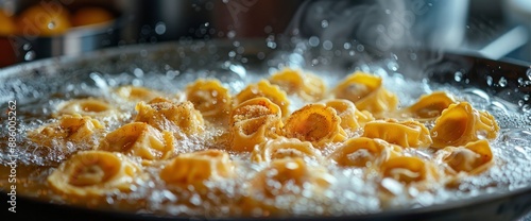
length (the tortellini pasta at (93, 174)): 3.8 cm
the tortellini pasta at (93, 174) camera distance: 46.7 cm
